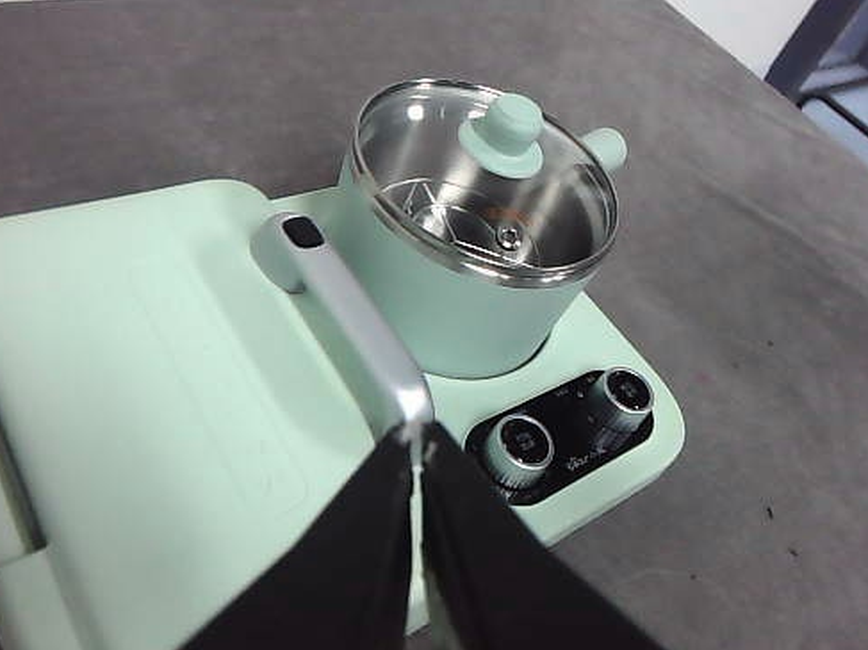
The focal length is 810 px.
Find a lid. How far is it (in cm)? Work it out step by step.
Pixel: (467, 173)
Edges: (355, 140), (615, 223)
Size in the image = √((615 − 355)² + (223 − 140)²) = 273 px
Actual size ≈ 15.2 cm
Depth = focal length × actual size ÷ size in the image = 810 × 15.2 ÷ 273 = 45.1 cm
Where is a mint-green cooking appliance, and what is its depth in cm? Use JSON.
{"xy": [147, 415], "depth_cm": 35.0}
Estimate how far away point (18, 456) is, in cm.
33.1
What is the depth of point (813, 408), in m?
0.610
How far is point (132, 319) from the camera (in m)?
0.381
